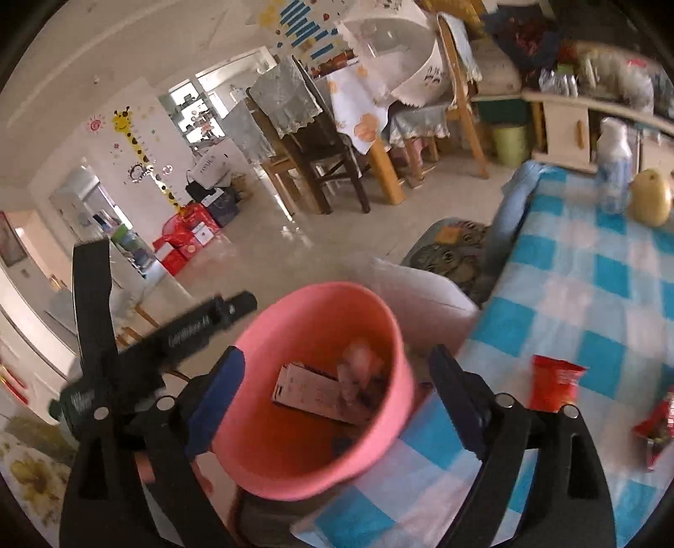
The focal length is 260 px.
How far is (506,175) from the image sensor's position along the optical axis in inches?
43.45

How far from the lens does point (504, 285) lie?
0.793ft

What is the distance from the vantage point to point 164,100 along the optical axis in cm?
250.0

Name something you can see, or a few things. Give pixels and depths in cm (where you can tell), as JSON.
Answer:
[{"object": "bottle", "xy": [613, 169]}, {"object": "blue checked cloth", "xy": [590, 295]}, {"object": "carton", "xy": [308, 392], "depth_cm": 30.5}, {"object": "yellow fruit", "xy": [651, 198]}]

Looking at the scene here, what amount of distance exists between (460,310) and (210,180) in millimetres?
3119

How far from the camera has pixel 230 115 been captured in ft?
4.161

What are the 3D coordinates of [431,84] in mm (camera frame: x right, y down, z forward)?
(427, -895, 890)

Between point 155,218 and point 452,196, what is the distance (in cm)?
303.3

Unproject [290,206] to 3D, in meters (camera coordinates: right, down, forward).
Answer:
(-0.376, -0.557, 1.904)

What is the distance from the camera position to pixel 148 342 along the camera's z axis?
10.5cm

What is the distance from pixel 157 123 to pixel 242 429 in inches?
135.21

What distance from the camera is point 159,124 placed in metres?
2.120

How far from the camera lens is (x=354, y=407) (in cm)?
32.1

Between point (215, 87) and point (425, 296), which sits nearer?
point (425, 296)

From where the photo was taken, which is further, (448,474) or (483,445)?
(448,474)

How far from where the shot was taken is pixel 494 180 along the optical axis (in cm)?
112.2

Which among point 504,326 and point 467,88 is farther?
point 467,88

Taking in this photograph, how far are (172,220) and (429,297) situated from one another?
3.090 meters
